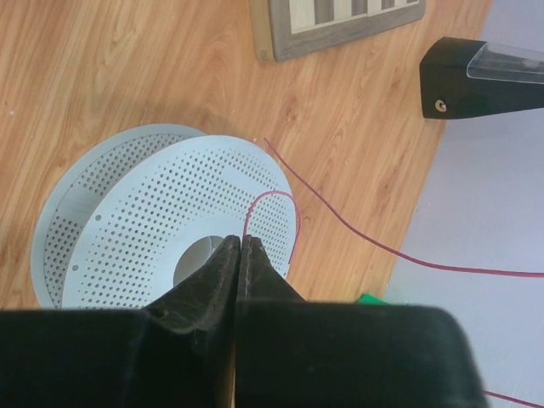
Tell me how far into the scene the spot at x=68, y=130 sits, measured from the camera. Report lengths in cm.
23.2 cm, roughly.
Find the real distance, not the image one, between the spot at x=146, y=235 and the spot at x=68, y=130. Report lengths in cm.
Close to 8.9 cm.
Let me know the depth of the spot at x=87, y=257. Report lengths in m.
I'd say 0.196 m.
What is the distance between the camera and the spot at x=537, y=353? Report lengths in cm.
The depth is 56.7 cm.
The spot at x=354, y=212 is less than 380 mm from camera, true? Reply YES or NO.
NO
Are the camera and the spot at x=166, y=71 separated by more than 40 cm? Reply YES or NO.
NO
